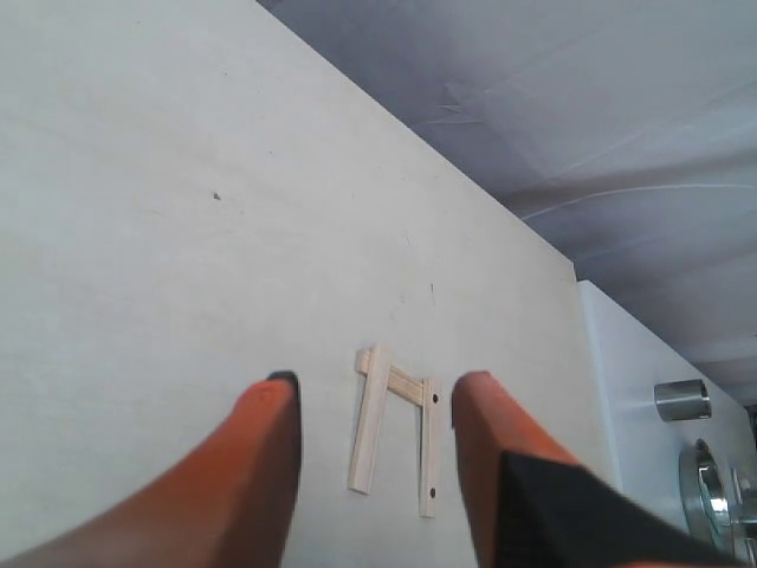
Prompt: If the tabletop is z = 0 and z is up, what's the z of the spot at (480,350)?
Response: Its height is 0 mm.

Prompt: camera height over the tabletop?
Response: The camera is at 290 mm.

